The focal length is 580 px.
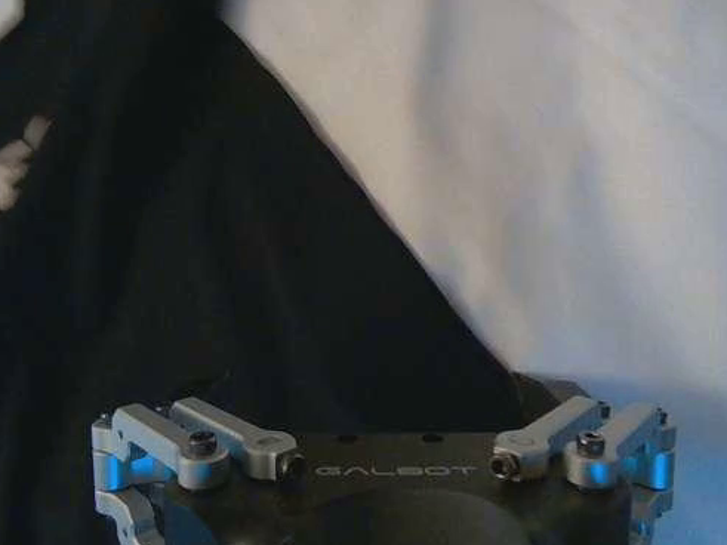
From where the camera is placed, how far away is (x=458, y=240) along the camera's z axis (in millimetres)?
253

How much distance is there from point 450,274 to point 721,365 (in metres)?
0.104

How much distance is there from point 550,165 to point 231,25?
23.0 cm

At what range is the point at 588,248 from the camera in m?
0.229

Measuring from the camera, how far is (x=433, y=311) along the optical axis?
0.816 feet

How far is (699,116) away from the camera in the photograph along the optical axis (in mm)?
225

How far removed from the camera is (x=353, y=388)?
0.786ft

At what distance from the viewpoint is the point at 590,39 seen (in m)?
0.249

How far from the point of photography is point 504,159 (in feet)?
0.824

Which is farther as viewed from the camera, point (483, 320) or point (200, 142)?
point (200, 142)

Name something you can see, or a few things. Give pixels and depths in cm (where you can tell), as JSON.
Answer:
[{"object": "shirt", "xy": [101, 261]}, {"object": "white duvet", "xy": [545, 114], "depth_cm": 24.6}]

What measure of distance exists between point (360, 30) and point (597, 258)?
0.164m

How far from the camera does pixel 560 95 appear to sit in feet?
0.807

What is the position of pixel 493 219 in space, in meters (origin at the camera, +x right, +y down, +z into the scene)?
(0.056, -0.023, 0.249)

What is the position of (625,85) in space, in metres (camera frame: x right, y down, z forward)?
(0.109, -0.078, 0.239)

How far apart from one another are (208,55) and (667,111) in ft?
0.834

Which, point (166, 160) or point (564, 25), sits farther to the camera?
point (166, 160)
